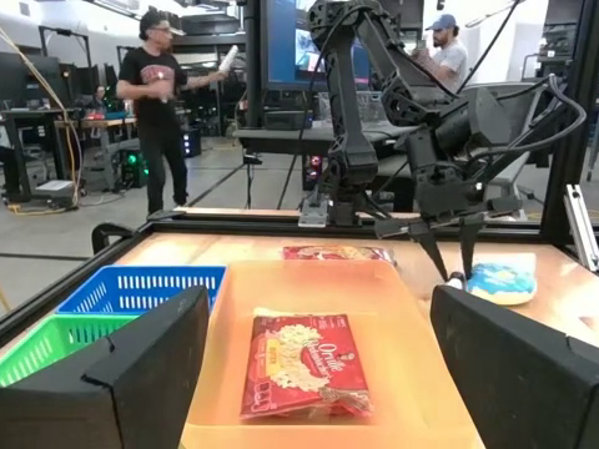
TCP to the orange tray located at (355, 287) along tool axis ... 32.3 centimeters
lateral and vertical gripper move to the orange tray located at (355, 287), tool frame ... right by 7.4 centimeters, then down by 17.0 centimeters
